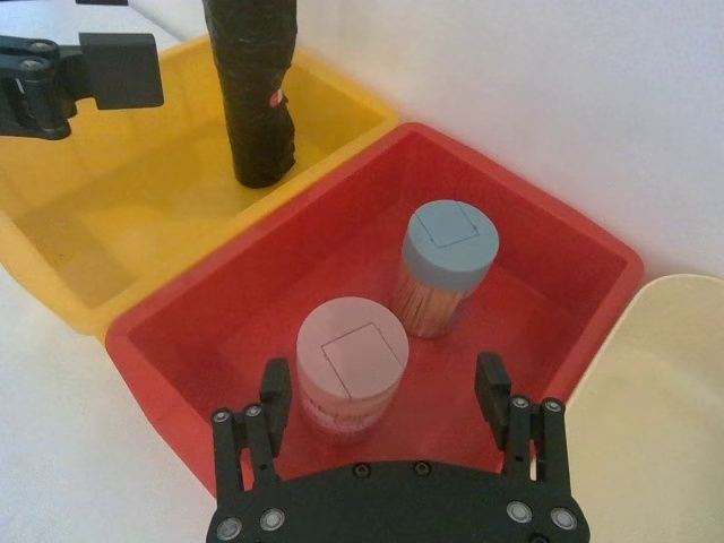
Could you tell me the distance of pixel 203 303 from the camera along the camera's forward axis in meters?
0.233

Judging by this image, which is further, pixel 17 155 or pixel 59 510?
pixel 17 155

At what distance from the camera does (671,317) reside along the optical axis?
0.263 m

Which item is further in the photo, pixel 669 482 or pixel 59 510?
pixel 669 482

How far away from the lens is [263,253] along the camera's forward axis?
0.816 feet

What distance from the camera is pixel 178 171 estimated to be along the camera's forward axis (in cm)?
34.3

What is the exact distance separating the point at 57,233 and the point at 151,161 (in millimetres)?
86

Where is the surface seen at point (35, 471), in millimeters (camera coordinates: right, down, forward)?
(-169, 103, 227)

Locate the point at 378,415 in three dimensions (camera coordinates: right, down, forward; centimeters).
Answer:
(0.7, 6.9, 21.3)

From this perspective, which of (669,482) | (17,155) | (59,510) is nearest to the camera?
(59,510)

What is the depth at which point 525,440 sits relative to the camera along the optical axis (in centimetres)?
13.5

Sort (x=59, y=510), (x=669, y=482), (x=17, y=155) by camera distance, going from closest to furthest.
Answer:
1. (x=59, y=510)
2. (x=669, y=482)
3. (x=17, y=155)

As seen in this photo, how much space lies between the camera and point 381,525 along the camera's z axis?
0.096 meters

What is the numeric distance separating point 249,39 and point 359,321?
0.159 m

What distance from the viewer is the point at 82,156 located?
12.34 inches

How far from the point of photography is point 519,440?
5.30 inches

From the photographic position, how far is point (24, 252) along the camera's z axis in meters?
0.218

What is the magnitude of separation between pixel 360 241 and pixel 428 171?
0.070m

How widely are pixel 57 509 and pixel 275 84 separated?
0.256m

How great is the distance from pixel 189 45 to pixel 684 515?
0.435m

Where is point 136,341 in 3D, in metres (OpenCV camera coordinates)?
(-0.105, 0.032, 0.204)

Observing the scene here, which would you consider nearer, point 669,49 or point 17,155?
point 669,49

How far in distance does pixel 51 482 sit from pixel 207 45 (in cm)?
30.1
